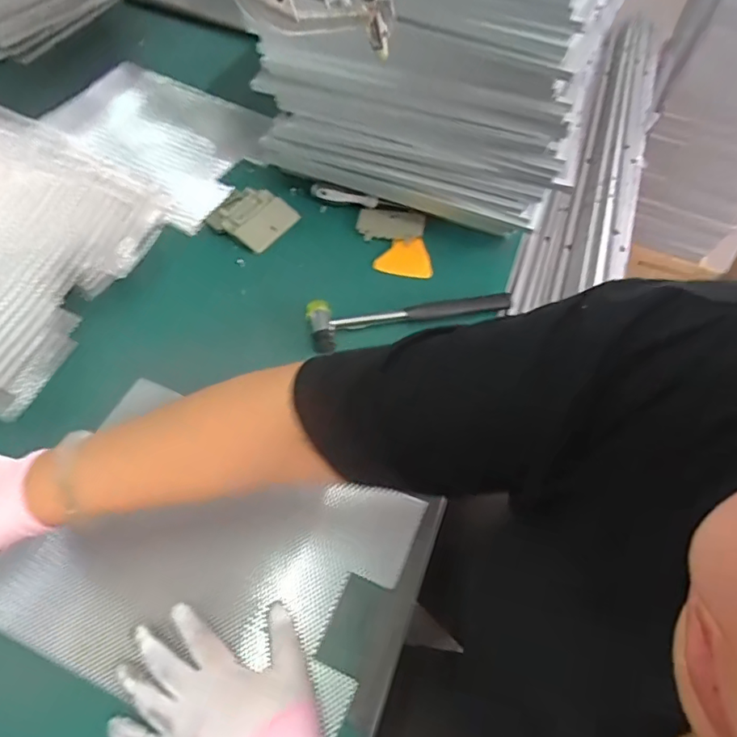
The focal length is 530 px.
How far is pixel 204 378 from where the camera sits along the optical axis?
614 mm

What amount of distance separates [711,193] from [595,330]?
1491 millimetres

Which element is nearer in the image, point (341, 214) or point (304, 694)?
point (304, 694)

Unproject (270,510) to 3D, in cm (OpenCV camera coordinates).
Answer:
(-9.5, 13.8, 51.5)

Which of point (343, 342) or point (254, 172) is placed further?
point (254, 172)

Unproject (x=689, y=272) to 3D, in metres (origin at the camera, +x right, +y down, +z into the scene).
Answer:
(0.714, -0.213, 1.180)

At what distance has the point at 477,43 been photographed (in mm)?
498

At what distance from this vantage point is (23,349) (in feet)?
1.60

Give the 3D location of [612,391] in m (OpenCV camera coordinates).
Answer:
(0.111, 0.011, 0.242)

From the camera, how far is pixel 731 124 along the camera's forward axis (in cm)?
120.1

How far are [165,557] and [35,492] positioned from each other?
0.15m

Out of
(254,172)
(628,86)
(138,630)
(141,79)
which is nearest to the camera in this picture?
(138,630)

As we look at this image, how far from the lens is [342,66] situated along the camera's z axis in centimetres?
56.6

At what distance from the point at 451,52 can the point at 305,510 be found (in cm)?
46.8

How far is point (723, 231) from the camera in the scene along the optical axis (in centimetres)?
152.1

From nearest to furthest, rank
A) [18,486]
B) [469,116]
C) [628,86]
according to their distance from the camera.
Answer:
[18,486] → [469,116] → [628,86]

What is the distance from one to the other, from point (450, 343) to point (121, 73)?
2.699 ft

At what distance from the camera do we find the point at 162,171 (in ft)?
2.45

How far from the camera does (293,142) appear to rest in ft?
2.17

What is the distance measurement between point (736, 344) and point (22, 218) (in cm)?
61.9

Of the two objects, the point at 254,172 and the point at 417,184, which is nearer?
the point at 417,184

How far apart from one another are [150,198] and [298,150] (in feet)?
0.67

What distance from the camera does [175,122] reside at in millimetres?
808
